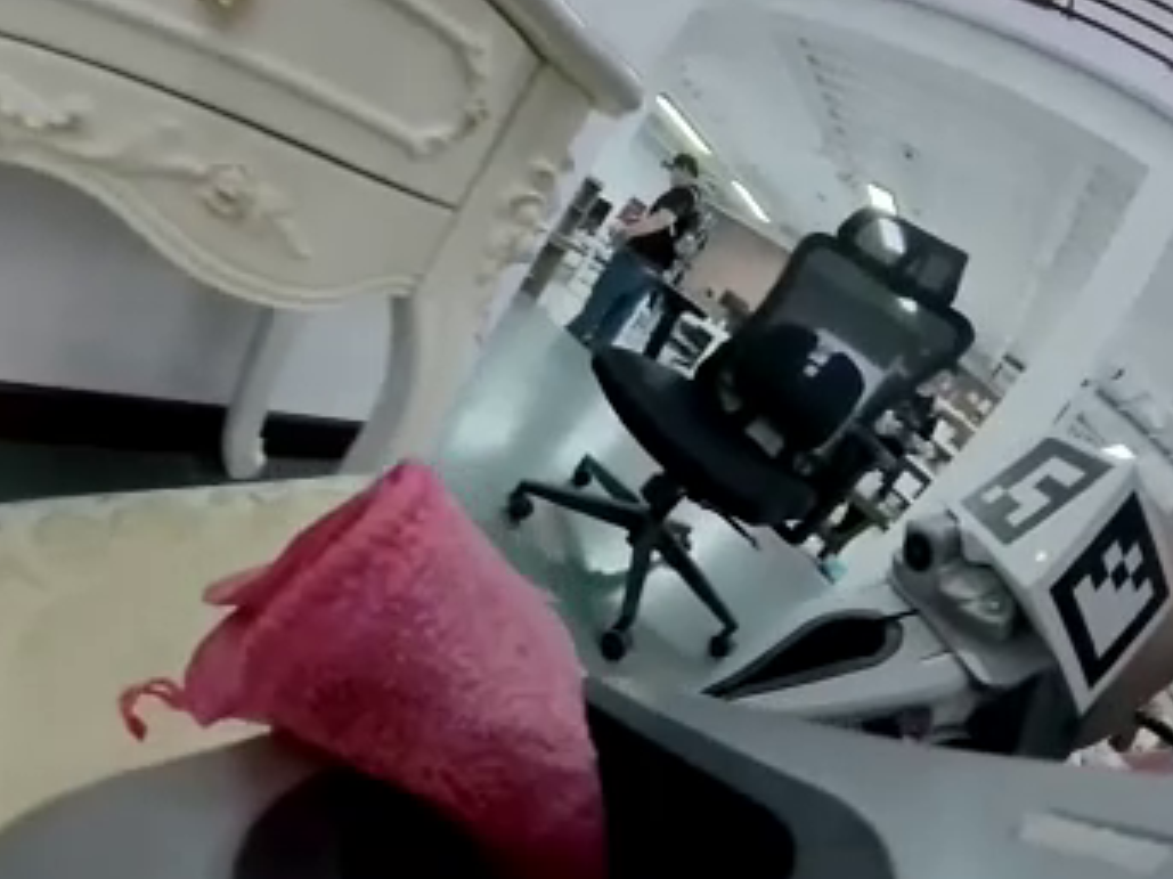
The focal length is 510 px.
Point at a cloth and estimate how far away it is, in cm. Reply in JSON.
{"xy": [391, 641], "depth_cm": 8.1}
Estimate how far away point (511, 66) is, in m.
0.30
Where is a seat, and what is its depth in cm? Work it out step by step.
Location: (795, 384)
Edge pixels: (616, 354), (813, 507)
Size in the image = √((813 − 616)² + (507 − 354)²) = 249 px
True size ≈ 56.4 cm
Distance = focal length × true size / size in the image = 510 × 56.4 / 249 = 115.5 cm
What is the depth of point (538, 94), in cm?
33.5
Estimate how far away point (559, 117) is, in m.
0.36
